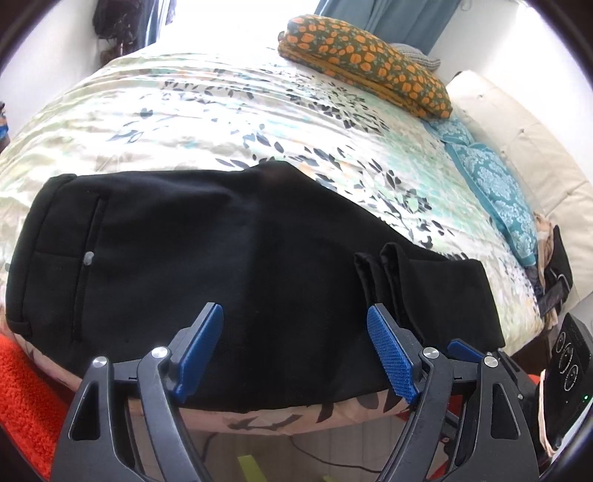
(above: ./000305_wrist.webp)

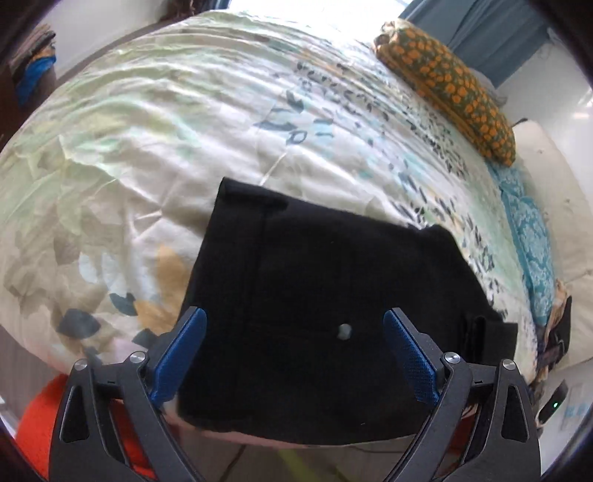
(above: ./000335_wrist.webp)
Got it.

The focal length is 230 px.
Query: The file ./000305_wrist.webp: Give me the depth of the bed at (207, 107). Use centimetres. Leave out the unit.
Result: 35.6
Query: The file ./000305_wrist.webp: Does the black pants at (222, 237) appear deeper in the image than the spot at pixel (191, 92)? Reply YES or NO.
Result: NO.
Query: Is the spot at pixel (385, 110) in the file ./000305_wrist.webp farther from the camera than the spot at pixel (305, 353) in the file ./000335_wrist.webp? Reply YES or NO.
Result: YES.
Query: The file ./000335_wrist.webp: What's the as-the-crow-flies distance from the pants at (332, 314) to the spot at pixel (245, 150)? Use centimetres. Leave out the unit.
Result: 18.8
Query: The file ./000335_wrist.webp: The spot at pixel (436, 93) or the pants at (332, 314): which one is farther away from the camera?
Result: spot at pixel (436, 93)
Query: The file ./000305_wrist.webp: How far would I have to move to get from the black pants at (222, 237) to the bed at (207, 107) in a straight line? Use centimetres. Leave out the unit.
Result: 31.9
